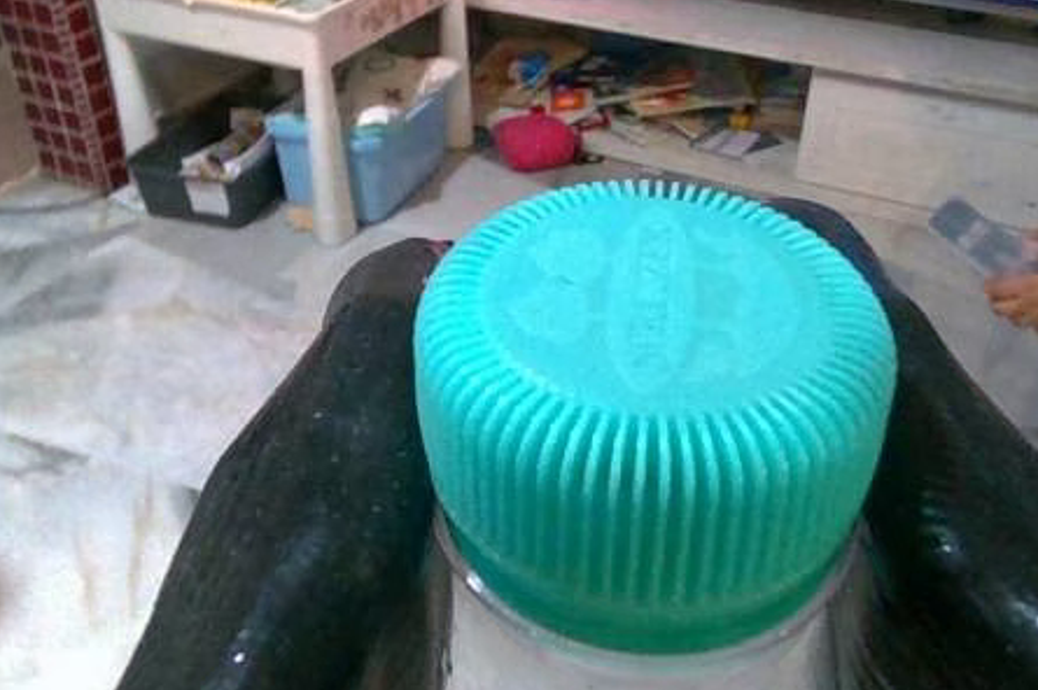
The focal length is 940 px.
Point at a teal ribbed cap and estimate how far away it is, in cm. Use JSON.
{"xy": [658, 369], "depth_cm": 6.1}
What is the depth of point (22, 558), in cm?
103.2
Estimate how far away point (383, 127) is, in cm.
153.1
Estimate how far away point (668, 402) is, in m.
0.059
